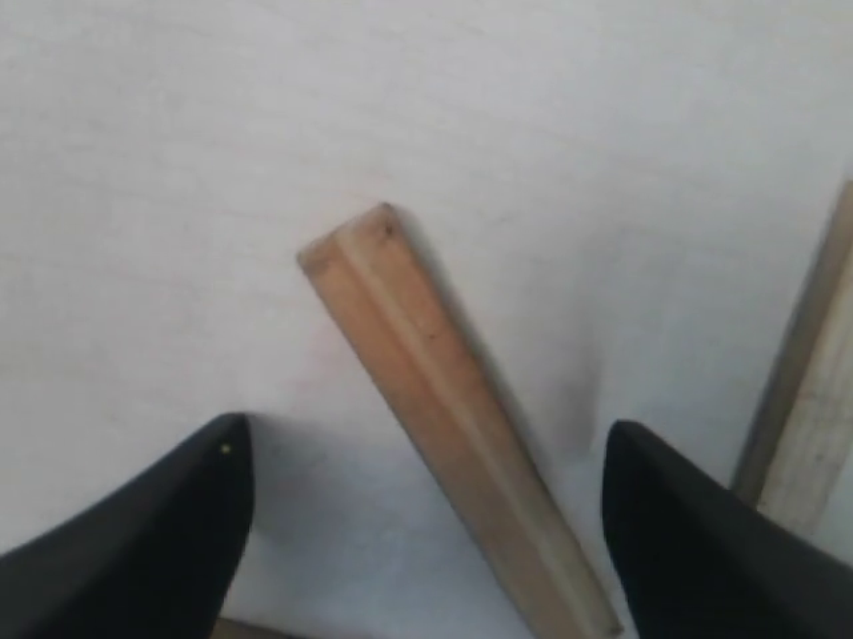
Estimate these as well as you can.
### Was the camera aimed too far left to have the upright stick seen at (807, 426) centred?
Yes

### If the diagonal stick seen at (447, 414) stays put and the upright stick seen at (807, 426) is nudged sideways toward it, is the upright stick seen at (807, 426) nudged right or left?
Left

